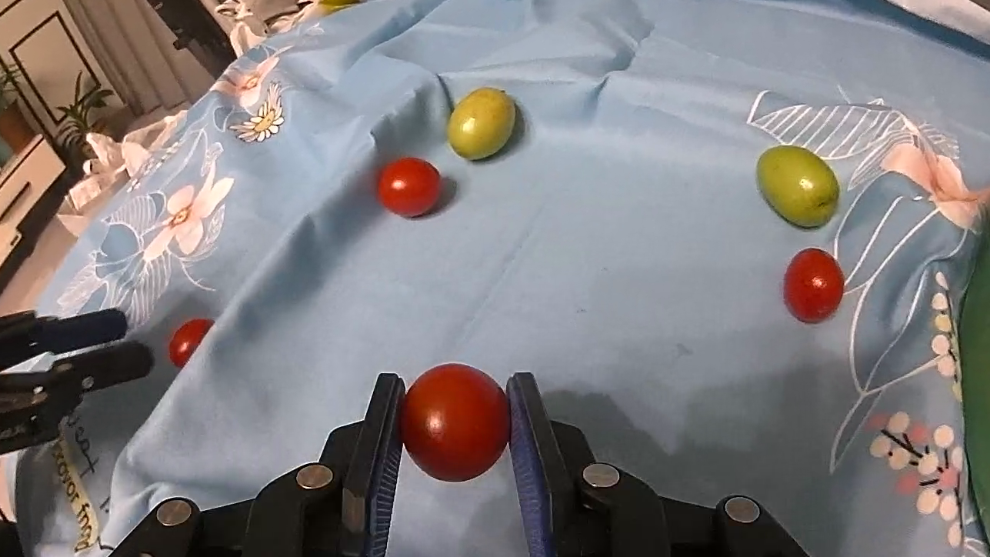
The blue cloth @ [613, 257] stays put while the red tomato-like fruit @ [455, 413] is moved to it. Is that move closer to the camera or farther from the camera?
A) farther
B) closer
=> A
When the red tomato @ [408, 188] is moved to the red tomato-like fruit @ [455, 413], is the motion up or down in the image?
A) down
B) up
=> A
To reach the blue cloth @ [613, 257], which way would the red tomato @ [408, 188] need to slide across the image, right or left?
A) right
B) left
=> A
Compared with the red tomato-like fruit @ [455, 413], is the blue cloth @ [613, 257] further right or left in the photo?
A) right
B) left
=> A
Does sliding the red tomato-like fruit @ [455, 413] across to the red tomato @ [408, 188] bring it closer to the camera or take it farther from the camera?
A) closer
B) farther
=> B
To reach the red tomato-like fruit @ [455, 413] in this image, which way should the blue cloth @ [613, 257] go vertically?
A) down
B) up
=> A
